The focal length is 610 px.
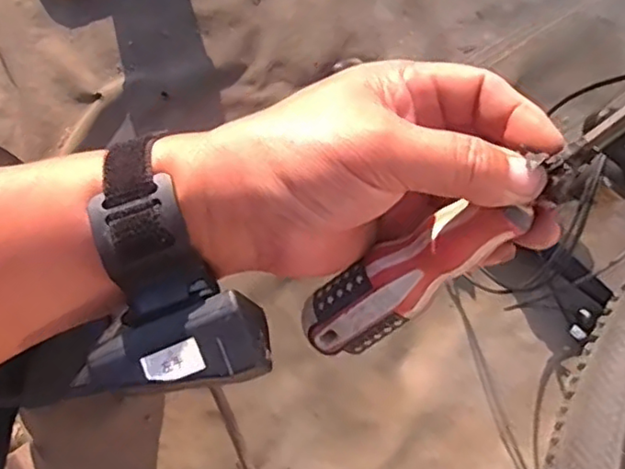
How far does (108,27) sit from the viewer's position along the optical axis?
0.786m

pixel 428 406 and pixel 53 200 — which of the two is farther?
pixel 428 406

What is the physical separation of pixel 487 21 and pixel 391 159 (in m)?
0.706

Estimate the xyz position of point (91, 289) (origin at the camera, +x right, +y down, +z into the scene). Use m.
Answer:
(-0.091, 0.022, 0.246)

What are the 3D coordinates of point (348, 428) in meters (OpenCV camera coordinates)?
(0.038, 0.228, 0.784)

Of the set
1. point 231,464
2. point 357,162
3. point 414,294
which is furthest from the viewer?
point 231,464

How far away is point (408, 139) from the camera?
8.69 inches

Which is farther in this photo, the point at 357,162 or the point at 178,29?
the point at 178,29

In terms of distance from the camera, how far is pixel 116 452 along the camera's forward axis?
742mm

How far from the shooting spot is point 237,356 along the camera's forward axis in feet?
0.778

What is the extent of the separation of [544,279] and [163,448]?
1.556ft

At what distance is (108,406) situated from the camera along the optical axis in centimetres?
74.4

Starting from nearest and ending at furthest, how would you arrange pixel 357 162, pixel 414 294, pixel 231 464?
pixel 357 162, pixel 414 294, pixel 231 464

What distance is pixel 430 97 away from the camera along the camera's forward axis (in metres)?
0.254

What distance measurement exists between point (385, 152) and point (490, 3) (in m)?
0.711

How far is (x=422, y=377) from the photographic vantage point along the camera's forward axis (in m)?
0.789

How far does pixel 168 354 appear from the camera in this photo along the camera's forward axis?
0.786ft

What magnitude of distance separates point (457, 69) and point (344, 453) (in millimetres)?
618

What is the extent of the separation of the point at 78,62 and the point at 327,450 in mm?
584

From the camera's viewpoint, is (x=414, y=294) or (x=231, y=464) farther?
(x=231, y=464)

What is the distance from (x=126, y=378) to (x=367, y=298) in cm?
10.5

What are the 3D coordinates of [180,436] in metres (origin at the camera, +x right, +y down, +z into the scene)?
(-0.163, 0.240, 0.760)

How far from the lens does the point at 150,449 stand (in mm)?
749
